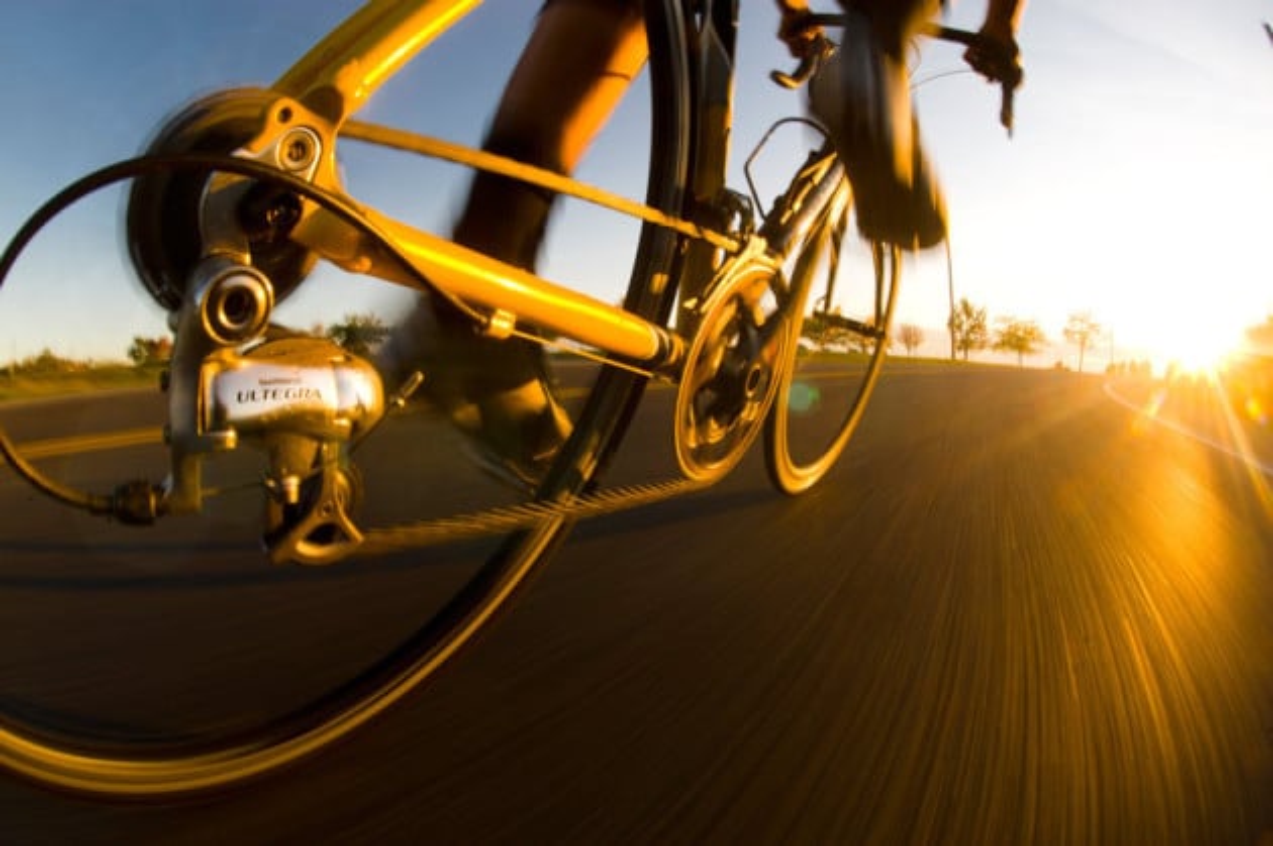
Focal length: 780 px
wondering how long the chainring @ column 730, row 370 is
Give it in inches. -> 9.6in.
Which one is less deep in the scene, the brake lever @ column 995, row 67 or the chainring @ column 730, row 370? -> The chainring.
Figure out the length of the brake lever @ column 995, row 67. Give it in inches. -> 6.1in.
